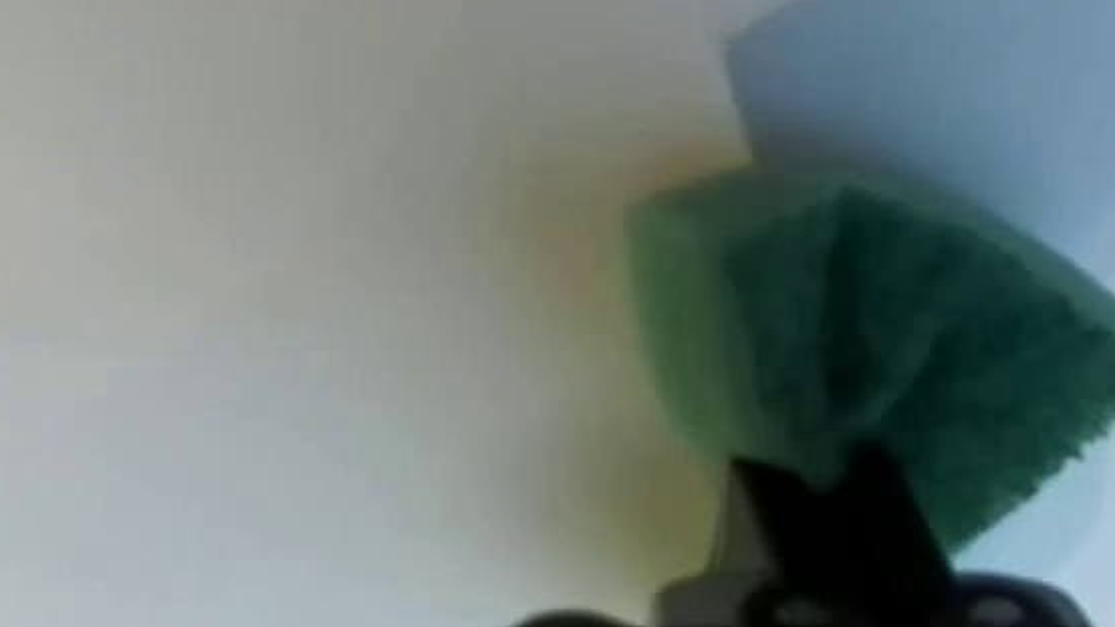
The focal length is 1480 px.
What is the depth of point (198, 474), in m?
0.190
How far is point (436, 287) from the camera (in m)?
0.182
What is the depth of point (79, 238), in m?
0.173
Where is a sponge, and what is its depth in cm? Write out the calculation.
Position in the image: (950, 333)
Edge pixels: (628, 246), (1104, 434)
Span in pixels = √((1104 − 628)² + (434 − 246)²) = 512 px
Physical span ≈ 5.8 cm
Depth = focal length × physical span ÷ span in pixels = 1480 × 5.8 ÷ 512 = 16.8 cm
